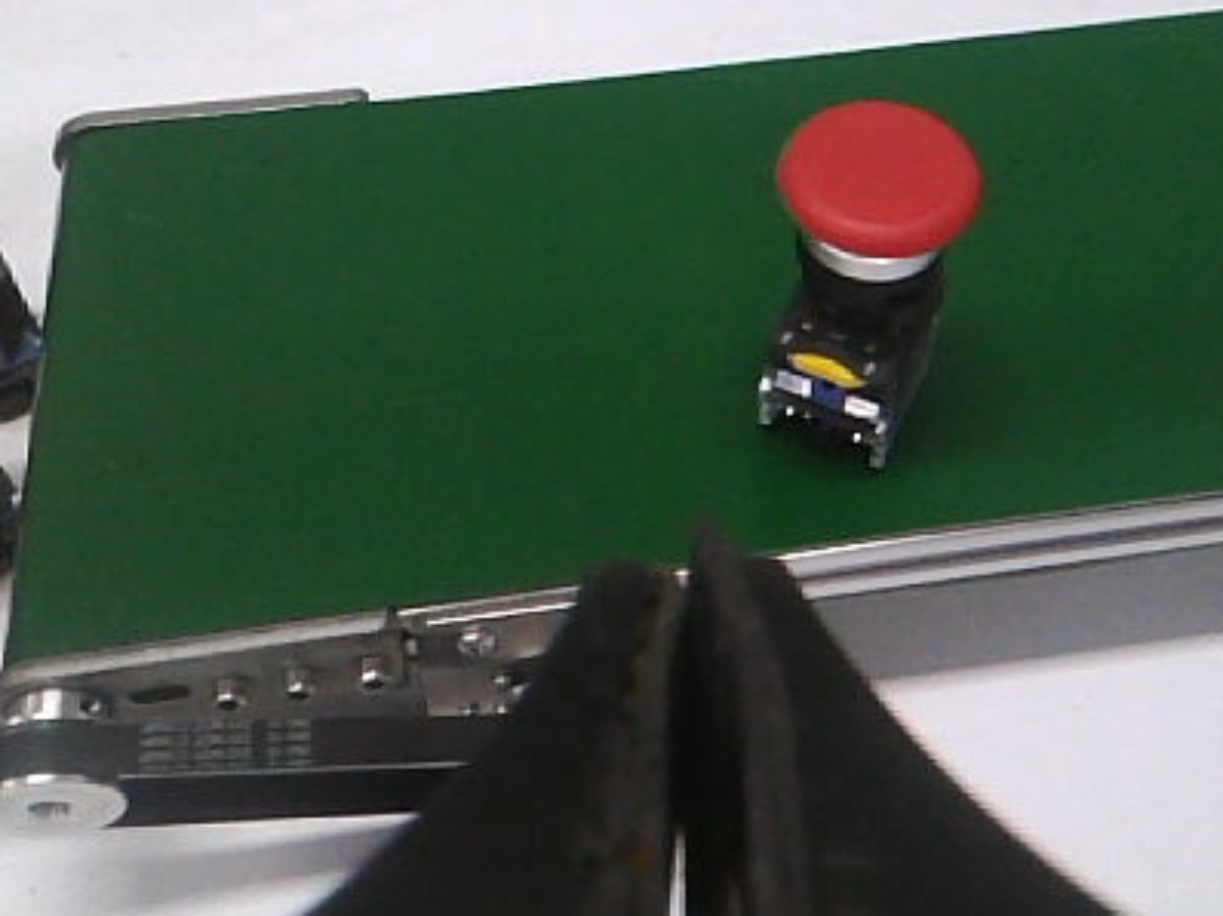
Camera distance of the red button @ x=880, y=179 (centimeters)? 28.1 centimeters
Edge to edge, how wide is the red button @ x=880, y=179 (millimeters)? 38 millimeters
